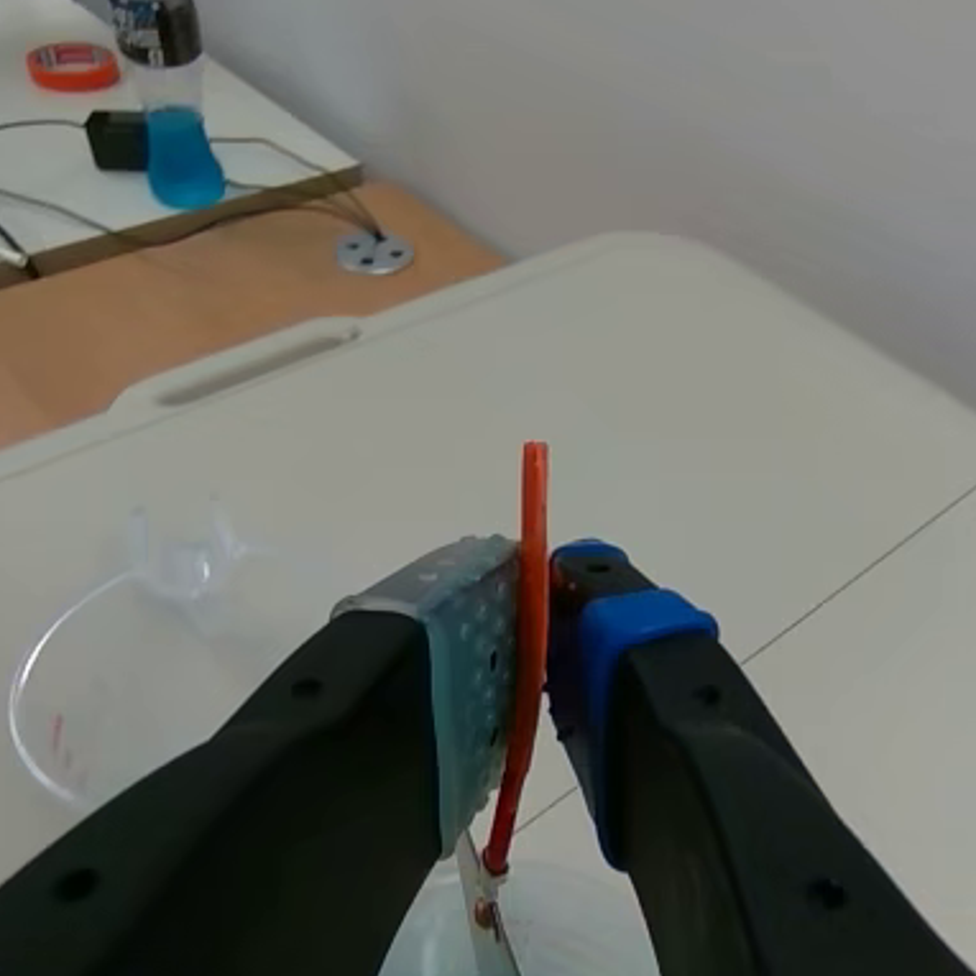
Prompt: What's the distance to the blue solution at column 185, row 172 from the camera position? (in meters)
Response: Estimated at 0.934m.

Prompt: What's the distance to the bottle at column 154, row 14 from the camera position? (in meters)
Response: Estimated at 0.825m.

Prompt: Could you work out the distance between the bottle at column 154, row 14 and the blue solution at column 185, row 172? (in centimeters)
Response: approx 14.4cm

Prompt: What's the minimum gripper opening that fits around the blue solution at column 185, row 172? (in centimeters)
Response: It measures about 5.7cm.

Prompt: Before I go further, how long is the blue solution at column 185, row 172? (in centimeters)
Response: It's 8.8cm long.

